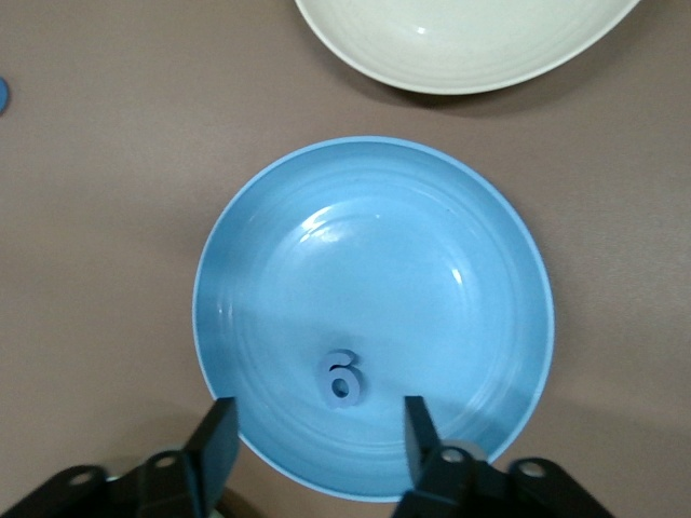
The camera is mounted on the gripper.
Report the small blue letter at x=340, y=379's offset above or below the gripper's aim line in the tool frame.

down by 2.5 centimeters

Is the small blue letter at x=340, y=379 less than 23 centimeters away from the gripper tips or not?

yes

